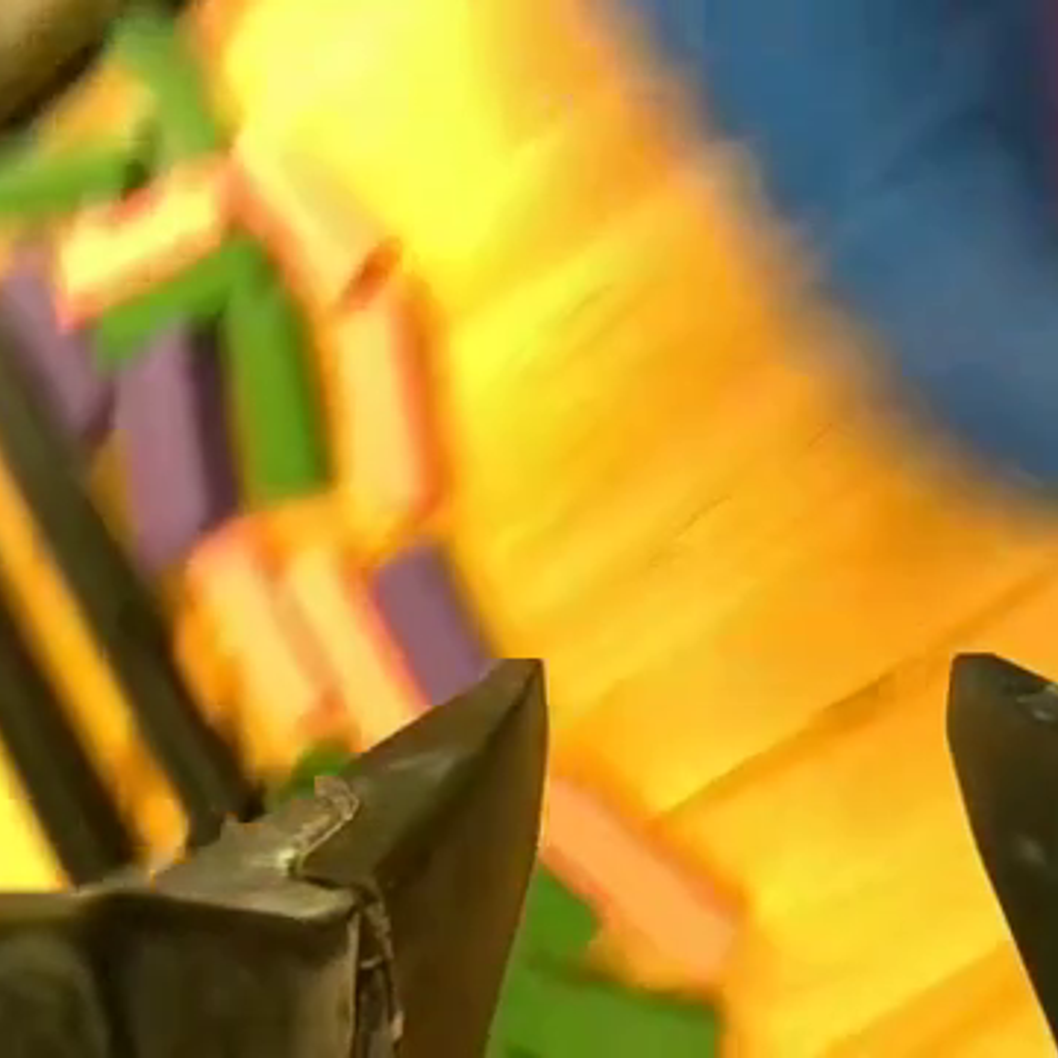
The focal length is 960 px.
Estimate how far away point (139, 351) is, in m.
0.347
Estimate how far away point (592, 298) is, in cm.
32.8
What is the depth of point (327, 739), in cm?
32.8
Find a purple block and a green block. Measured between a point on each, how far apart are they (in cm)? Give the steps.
Purple block: pixel (168, 407), depth ≈ 34.3 cm
Green block: pixel (265, 327), depth ≈ 33.9 cm
Offset across the image ≈ 4.6 cm
Depth offset = 34.3 - 33.9 = 0.4 cm
Distance = sqrt(offset across the image^2 + depth offset^2) = sqrt(4.6^2 + 0.4^2) = 4.6 cm
